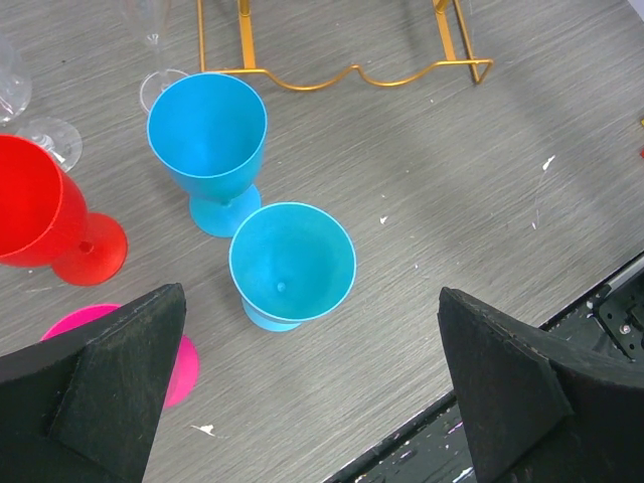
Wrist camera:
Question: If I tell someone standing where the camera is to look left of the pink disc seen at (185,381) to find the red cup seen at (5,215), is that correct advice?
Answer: yes

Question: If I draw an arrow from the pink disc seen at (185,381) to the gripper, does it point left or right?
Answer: right

